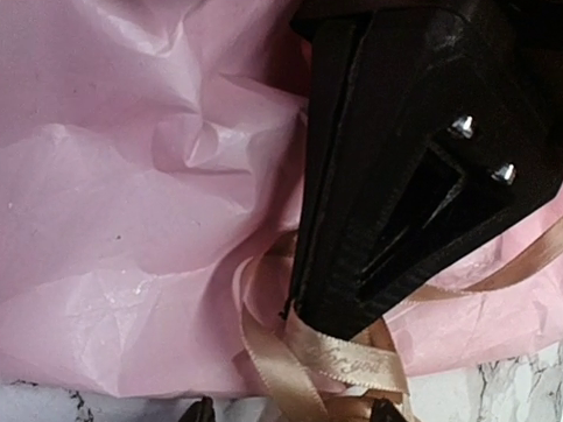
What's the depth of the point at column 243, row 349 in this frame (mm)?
It's roughly 100 millimeters from the lens.

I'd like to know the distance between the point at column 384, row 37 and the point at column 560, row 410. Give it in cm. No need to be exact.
~19 centimeters

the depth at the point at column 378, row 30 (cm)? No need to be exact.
Estimated at 7 centimeters.

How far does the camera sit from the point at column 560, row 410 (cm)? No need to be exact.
Estimated at 14 centimeters.

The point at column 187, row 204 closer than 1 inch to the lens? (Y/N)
N

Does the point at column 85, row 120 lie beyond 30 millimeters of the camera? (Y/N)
Y

